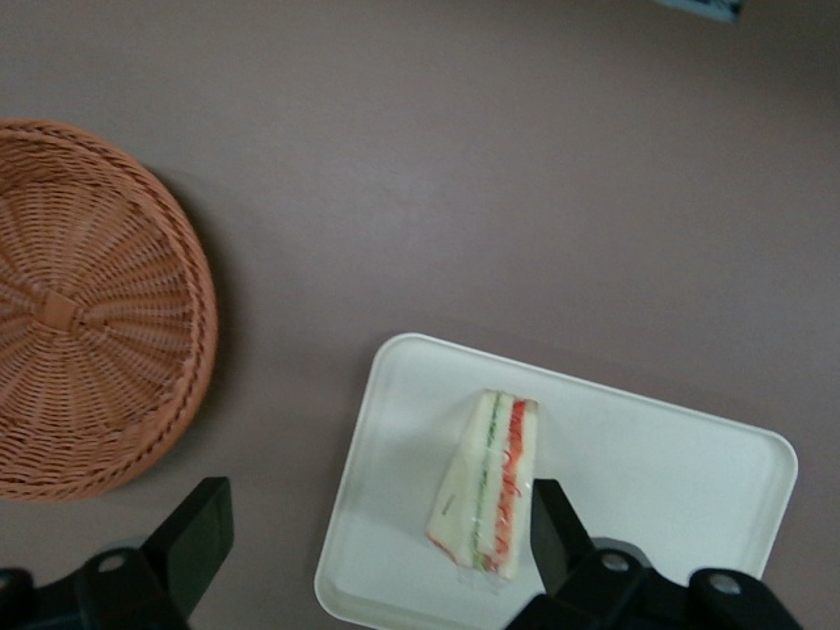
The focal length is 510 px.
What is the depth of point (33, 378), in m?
0.429
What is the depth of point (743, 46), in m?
0.416
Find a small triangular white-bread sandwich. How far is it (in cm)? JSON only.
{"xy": [490, 483], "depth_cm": 38.0}
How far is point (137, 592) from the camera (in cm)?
9.3
